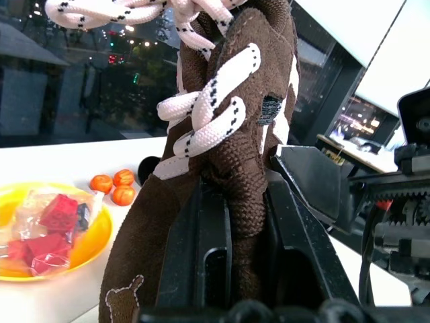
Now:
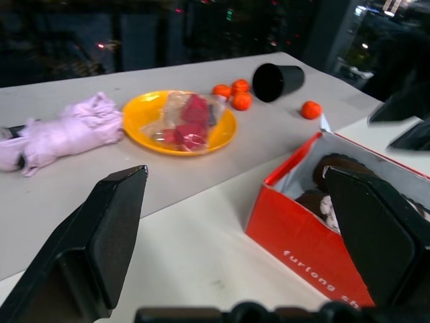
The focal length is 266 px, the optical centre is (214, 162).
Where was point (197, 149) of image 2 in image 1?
[52, 272]
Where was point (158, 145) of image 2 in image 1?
out of view
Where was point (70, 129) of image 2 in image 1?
out of view
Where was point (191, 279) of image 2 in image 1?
out of view
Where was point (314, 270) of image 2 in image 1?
out of view
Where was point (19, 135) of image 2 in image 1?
out of view
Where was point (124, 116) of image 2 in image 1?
out of view
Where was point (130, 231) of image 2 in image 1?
on the gripper
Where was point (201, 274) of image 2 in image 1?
out of view
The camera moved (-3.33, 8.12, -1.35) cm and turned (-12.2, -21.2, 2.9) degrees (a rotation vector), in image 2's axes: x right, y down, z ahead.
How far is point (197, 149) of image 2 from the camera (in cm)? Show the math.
Same point in image 1: (52, 272)
Lens distortion: small
Without the rotation = (52, 272) rotated by (12.2, 21.2, -2.9) degrees = (175, 205)
Parallax in y = 205 - 149 = 56 px
Pixels from centre = 205 - 162 = 43 px
Depth = (focal length × move down - pixels from centre × move ahead) / parallax = (266 × 8.12 - 43 × (-1.35)) / 56 = (2159.92 - (-58.05)) / 56 = 2217.97 / 56 = 39.6 cm
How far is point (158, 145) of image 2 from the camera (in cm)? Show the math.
Same point in image 1: out of view, so can't triangulate
Depth by eye ≈ 40.4 cm
